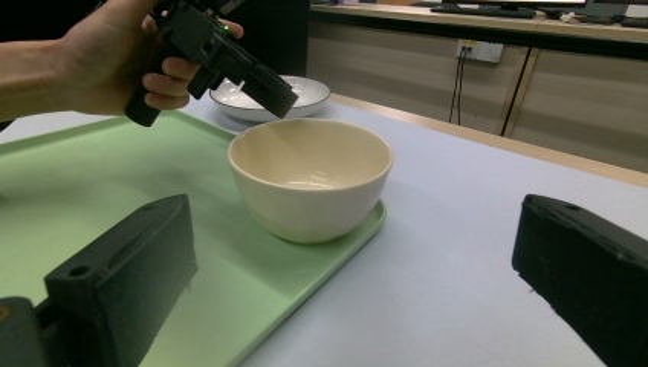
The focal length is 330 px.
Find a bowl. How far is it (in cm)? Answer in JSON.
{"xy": [311, 164], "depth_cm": 30.7}
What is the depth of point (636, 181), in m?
0.38
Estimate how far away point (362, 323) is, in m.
0.19
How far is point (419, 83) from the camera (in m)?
1.50
